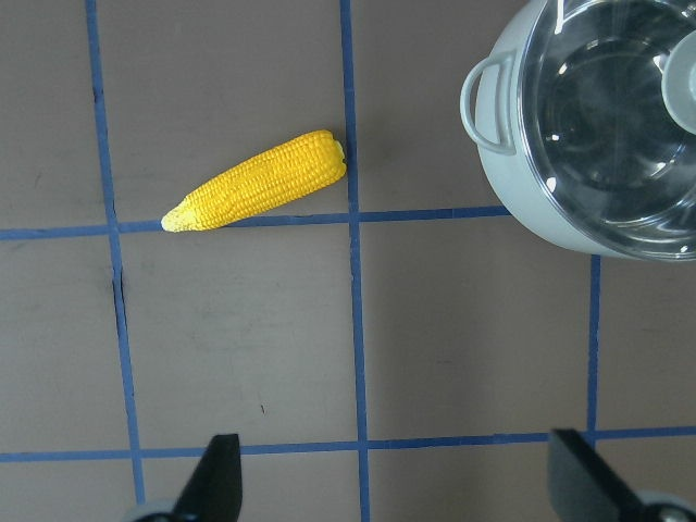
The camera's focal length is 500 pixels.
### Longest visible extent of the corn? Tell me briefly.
At full length, the corn measures close to 18.5 centimeters.

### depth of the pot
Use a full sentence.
From the look of it, the pot is 43.5 centimeters from the camera.

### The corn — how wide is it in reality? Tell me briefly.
The true width of the corn is 4.8 centimeters.

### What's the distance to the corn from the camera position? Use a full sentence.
The z-distance from the camera to the corn is 44.6 centimeters.

